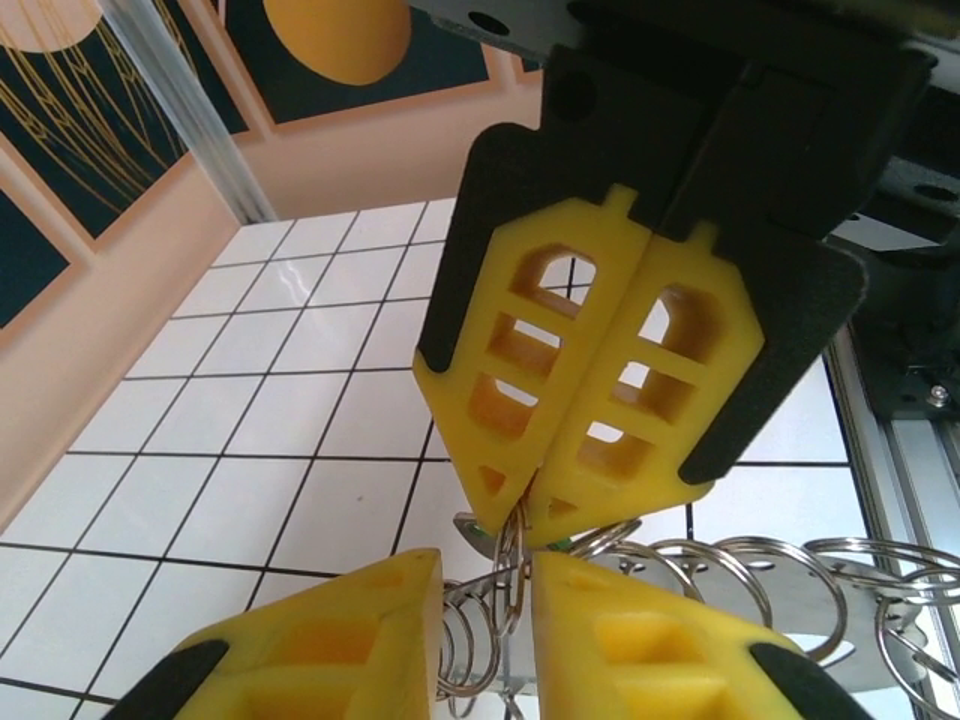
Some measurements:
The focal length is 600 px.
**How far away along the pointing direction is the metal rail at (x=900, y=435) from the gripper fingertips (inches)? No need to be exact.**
That'd be 10 inches.

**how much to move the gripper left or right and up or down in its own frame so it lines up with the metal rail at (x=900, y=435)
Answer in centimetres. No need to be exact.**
It's 27 centimetres right and 14 centimetres down in the gripper's frame.

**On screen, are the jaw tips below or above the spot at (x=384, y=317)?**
In the picture, the jaw tips are below the spot at (x=384, y=317).

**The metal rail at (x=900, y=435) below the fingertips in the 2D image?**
No.

